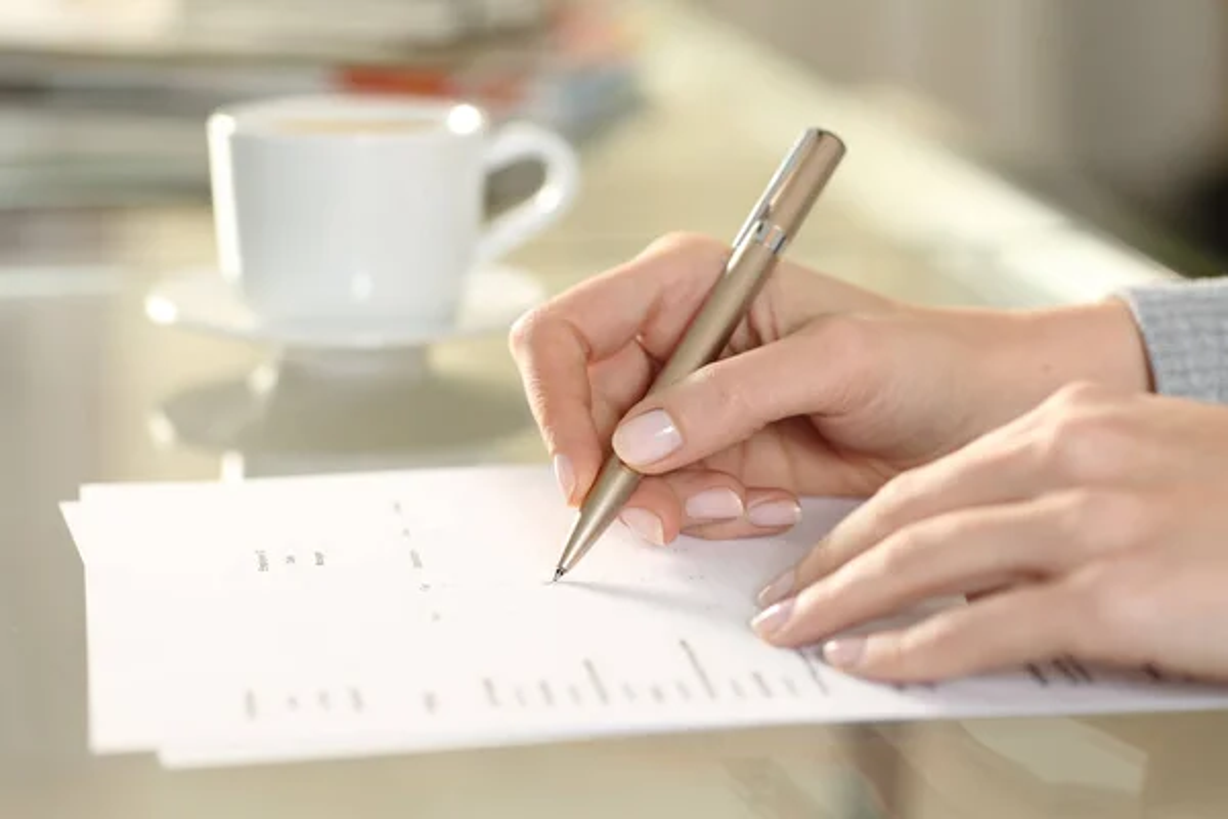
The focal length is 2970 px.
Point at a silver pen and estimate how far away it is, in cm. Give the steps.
Location: (719, 314)
Edges: (555, 576), (829, 134)
Apparent size = sqrt((829 - 555)**2 + (576 - 134)**2) = 520 px
Physical size ~ 14.2 cm
Distance = focal length * physical size / apparent size = 2970 * 14.2 / 520 = 81.1 cm
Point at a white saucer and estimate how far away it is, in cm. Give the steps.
Location: (391, 332)
Edges: (146, 312), (543, 295)
Apparent size = sqrt((543 - 146)**2 + (312 - 295)**2) = 397 px
Physical size ~ 12.9 cm
Distance = focal length * physical size / apparent size = 2970 * 12.9 / 397 = 96.5 cm
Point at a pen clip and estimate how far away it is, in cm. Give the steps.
Location: (774, 187)
Edges: (735, 246), (813, 130)
Apparent size = sqrt((813 - 735)**2 + (246 - 130)**2) = 140 px
Physical size ~ 3.8 cm
Distance = focal length * physical size / apparent size = 2970 * 3.8 / 140 = 80.6 cm
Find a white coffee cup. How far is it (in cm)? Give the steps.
Location: (369, 203)
Edges: (217, 216), (578, 187)
Apparent size = sqrt((578 - 217)**2 + (216 - 187)**2) = 362 px
Physical size ~ 11.6 cm
Distance = focal length * physical size / apparent size = 2970 * 11.6 / 362 = 95.2 cm
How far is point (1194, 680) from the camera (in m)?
0.695
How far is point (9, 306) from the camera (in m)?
1.023
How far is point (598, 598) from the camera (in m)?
0.734
